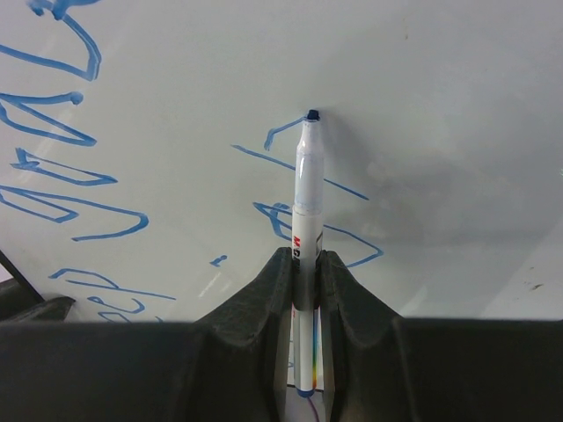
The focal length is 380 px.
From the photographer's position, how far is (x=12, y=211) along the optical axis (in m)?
0.181

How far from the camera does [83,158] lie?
0.481 feet

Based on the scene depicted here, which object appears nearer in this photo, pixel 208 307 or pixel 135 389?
pixel 135 389

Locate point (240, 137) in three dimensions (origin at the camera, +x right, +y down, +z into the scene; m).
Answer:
(-0.013, -0.024, 0.128)

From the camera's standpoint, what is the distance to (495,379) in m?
0.029

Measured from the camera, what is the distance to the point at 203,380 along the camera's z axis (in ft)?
0.124

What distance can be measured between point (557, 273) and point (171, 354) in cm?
18.2

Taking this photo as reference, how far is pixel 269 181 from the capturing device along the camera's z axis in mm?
142

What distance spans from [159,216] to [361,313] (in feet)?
0.370

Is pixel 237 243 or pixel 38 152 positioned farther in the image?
pixel 237 243

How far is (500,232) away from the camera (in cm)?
14.7

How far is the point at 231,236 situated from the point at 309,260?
0.185 ft

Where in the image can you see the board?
(489,105)

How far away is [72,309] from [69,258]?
0.080 meters

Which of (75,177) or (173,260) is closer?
(75,177)

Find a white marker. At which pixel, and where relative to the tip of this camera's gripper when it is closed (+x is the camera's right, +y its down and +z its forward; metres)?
(307,189), offset (-0.002, -0.025, -0.030)

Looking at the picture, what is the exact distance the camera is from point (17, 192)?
6.67 inches

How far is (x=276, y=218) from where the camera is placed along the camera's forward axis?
0.158 m

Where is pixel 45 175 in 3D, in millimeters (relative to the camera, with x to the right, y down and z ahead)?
(-93, -14, 157)
